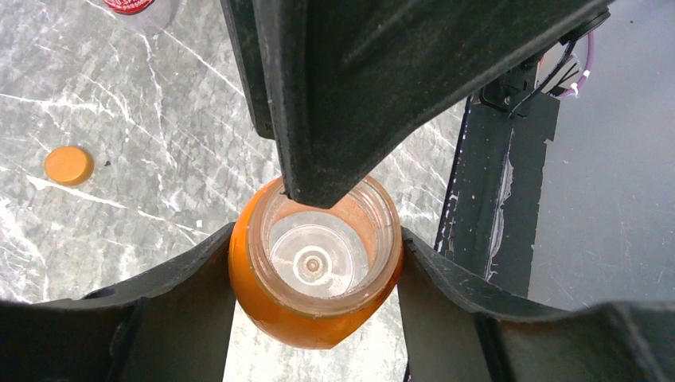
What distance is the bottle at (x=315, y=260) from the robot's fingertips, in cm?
2.6

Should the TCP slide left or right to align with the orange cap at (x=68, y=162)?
left

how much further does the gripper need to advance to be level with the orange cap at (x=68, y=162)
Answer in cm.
15.8

